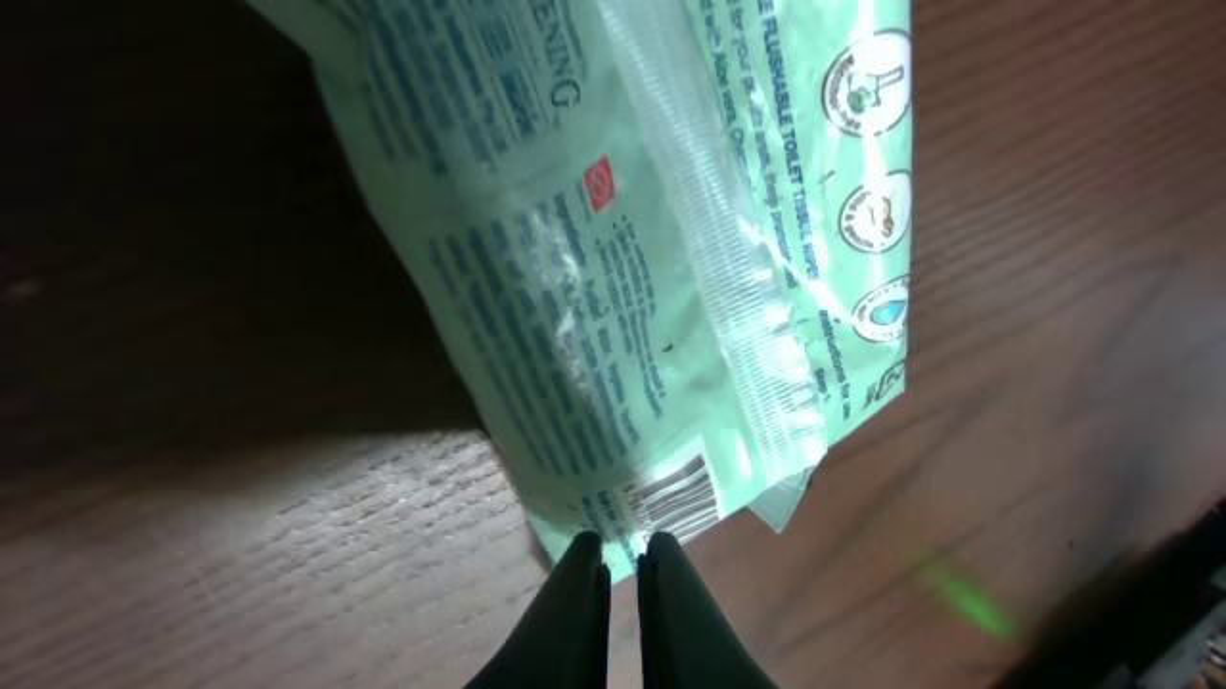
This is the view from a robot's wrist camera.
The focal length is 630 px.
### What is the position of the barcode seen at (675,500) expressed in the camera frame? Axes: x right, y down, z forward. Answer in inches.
(0.3, 0.9, 3.8)

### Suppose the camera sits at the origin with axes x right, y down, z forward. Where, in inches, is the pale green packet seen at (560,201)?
(-0.3, -0.6, 2.8)

